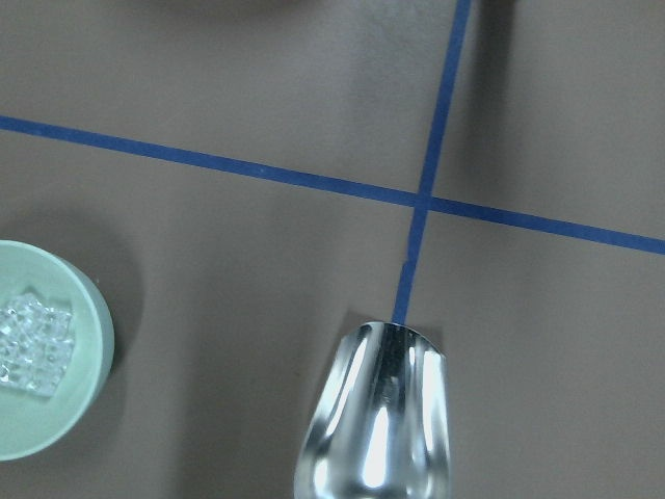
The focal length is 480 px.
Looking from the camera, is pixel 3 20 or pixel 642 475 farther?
pixel 3 20

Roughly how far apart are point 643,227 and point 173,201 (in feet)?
1.102

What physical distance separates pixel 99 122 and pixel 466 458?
35.9cm

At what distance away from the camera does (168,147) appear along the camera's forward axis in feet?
1.155

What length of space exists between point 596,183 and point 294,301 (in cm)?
23.0

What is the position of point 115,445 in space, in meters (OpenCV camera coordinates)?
(-0.157, 0.142, 0.345)

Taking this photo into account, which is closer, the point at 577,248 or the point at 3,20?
the point at 577,248

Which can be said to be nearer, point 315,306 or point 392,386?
point 392,386

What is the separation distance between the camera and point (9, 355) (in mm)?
340

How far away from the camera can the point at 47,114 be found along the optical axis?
35.7 cm

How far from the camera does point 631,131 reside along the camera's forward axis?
340 mm

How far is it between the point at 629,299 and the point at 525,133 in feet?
0.451

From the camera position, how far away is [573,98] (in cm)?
34.2

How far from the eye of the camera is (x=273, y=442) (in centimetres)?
34.1

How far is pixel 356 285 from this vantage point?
0.343 m

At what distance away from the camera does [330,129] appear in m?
0.348

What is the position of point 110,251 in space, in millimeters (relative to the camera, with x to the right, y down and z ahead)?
(-163, 2, 351)

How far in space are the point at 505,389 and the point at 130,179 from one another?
308 mm

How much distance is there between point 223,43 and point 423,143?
164 millimetres

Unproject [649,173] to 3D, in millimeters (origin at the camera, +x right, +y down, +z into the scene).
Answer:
(223, -53, 338)

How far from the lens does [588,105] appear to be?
0.342 meters
